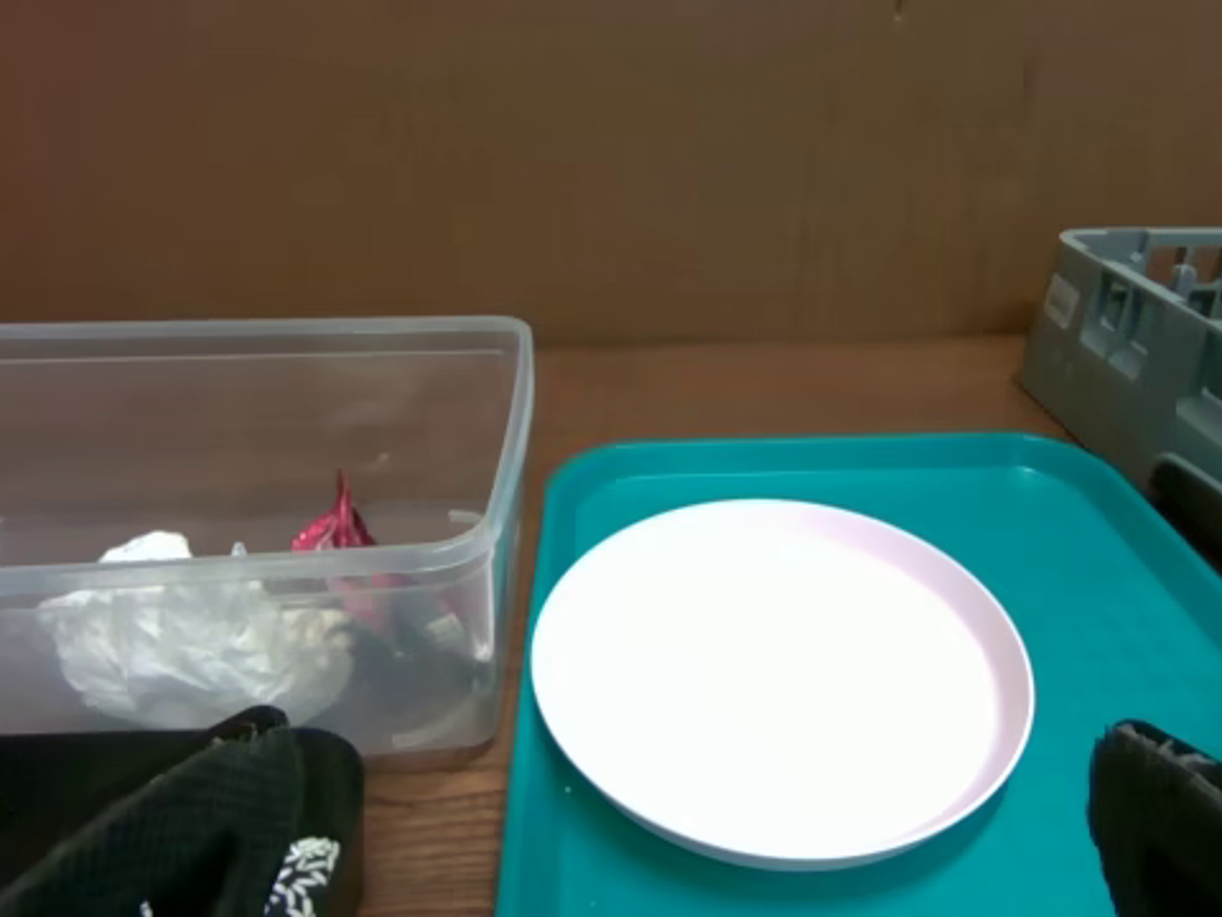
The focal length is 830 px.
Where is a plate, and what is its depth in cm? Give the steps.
Location: (785, 696)
Opposite edges: (533, 685), (1032, 685)
Apparent size = 1032 − 533 = 499 px
Physical size ≈ 18.0 cm
Depth = focal length × physical size ÷ apparent size = 830 × 18.0 ÷ 499 = 29.9 cm
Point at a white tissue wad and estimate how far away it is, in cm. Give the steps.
Location: (179, 653)
Opposite edges: (62, 662), (346, 648)
Apparent size = √((346 − 62)² + (662 − 648)²) = 284 px
Physical size ≈ 8.1 cm
Depth = focal length × physical size ÷ apparent size = 830 × 8.1 ÷ 284 = 23.7 cm
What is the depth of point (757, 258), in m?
0.587
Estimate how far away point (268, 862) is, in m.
0.089
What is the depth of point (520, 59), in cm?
50.5
